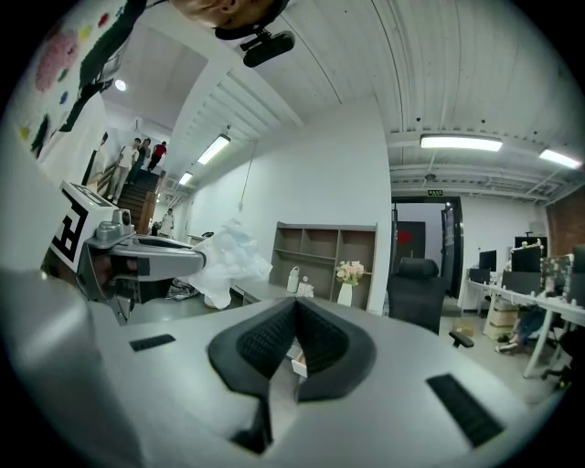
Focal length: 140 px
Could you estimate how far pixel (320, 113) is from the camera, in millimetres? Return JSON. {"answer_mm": 1461}
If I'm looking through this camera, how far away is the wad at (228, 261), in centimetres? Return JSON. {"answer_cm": 16.3}
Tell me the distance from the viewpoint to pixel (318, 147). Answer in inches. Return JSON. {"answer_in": 53.4}
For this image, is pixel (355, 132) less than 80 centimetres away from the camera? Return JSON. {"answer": false}
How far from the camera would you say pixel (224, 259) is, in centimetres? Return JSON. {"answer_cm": 16.2}
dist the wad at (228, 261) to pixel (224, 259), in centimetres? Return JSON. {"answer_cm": 0.6}
